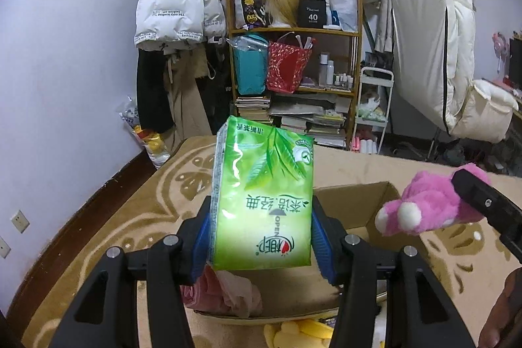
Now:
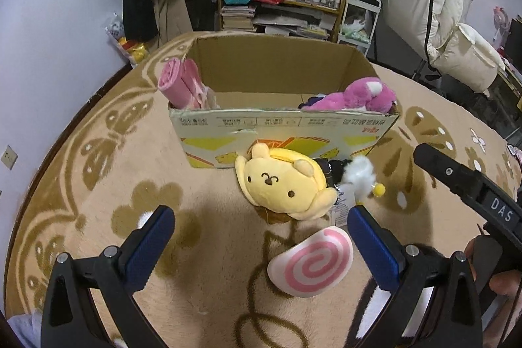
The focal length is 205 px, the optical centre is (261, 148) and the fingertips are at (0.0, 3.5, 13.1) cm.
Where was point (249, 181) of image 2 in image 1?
out of view
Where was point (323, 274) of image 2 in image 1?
out of view
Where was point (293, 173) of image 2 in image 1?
out of view
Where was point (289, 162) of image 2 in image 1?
[319, 338]
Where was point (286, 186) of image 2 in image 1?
out of view
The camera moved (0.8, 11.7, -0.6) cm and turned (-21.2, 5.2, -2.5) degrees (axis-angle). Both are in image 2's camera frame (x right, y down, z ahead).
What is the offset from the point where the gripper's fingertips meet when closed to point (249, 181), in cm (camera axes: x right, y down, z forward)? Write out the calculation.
Same point in image 1: out of view, so can't triangulate
Depth ≈ 21.1 cm
Right of the camera = (x − centre x) × depth ÷ focal length = (249 − 261) × 21.1 ÷ 205 = -1.2 cm
Down from the camera = (y − centre y) × depth ÷ focal length = (181 − 148) × 21.1 ÷ 205 = 3.4 cm
Offset = (right, down, depth) − fingertips = (-1.2, 3.4, 21.1) − (0.0, 3.5, 13.1) = (-1.2, -0.1, 8.0) cm
Between the fingers? no
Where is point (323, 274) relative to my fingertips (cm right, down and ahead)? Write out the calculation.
Same point in image 1: out of view, so can't triangulate
Depth ≈ 14.8 cm
Right of the camera ≈ 5.4 cm
Down from the camera ≈ 11.1 cm
Offset = (right, down, depth) − fingertips = (5.4, 11.1, 14.8) − (0.0, 3.5, 13.1) = (5.4, 7.6, 1.7) cm
Between the fingers? no
